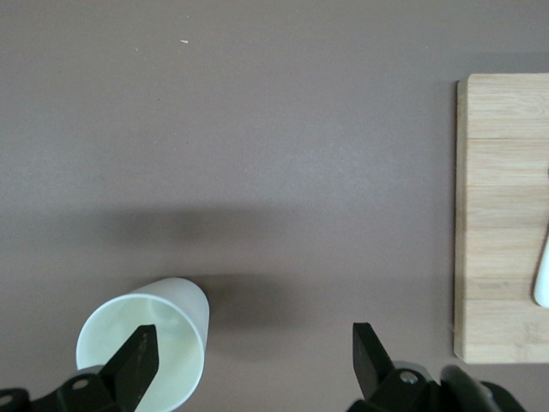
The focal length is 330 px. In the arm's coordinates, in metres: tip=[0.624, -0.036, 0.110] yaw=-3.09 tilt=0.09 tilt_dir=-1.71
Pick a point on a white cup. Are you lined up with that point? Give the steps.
White cup: pixel (172, 304)
Spot straight below the gripper: (259, 275)
Error right in the picture ≈ -0.050 m
Error up in the picture ≈ 0.002 m
Picture right, in the arm's axes = (cos(yaw), sin(yaw)) = (cos(-3.09), sin(-3.09)) = (-0.999, -0.052)
Picture up, in the arm's axes = (-sin(yaw), cos(yaw)) = (0.052, -0.999)
Move = error right × picture right + error up × picture up = -0.050 × (-0.999, -0.052) + 0.002 × (0.052, -0.999) = (0.050, 0.001) m
Goal = tip + move = (0.624, -0.036) + (0.050, 0.001) = (0.674, -0.035) m
Distance to move = √(0.050² + 0.001²) = 0.050 m
Lined up (within 0.02 m)? 0.050 ≥ 0.02, so no
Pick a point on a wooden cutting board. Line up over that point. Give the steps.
Wooden cutting board: pixel (502, 179)
Spot straight below the gripper: (259, 275)
Error right in the picture ≈ 0.198 m
Error up in the picture ≈ 0.077 m
Picture right, in the arm's axes = (cos(yaw), sin(yaw)) = (cos(-3.09), sin(-3.09)) = (-0.999, -0.052)
Picture up, in the arm's axes = (-sin(yaw), cos(yaw)) = (0.052, -0.999)
Move = error right × picture right + error up × picture up = 0.198 × (-0.999, -0.052) + 0.077 × (0.052, -0.999) = (-0.194, -0.087) m
Goal = tip + move = (0.624, -0.036) + (-0.194, -0.087) = (0.430, -0.123) m
Distance to move = √((-0.194)² + (-0.087)²) = 0.213 m
Already lined up (within 0.02 m)? 0.213 ≥ 0.02, so no
